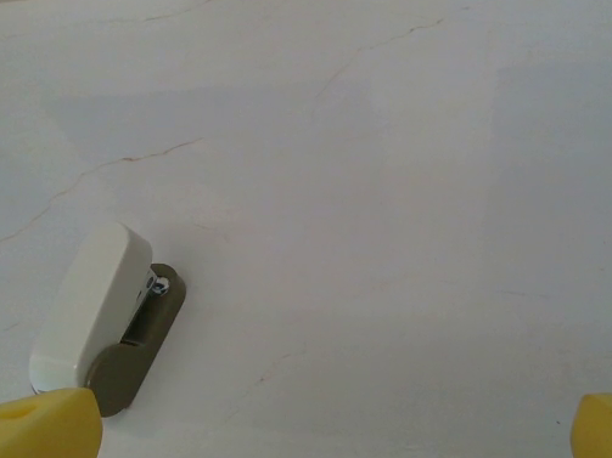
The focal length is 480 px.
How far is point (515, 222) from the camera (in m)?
0.193
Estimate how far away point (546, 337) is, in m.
0.162
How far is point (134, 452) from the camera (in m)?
0.165
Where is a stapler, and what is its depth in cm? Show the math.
Location: (118, 301)
Endpoints: (56, 296), (159, 349)
Size in the image = sqrt((159 - 56)^2 + (349 - 296)^2) = 116 px
True size ≈ 4.2 cm
Depth = focal length * true size / size in the image = 480 * 4.2 / 116 = 17.4 cm
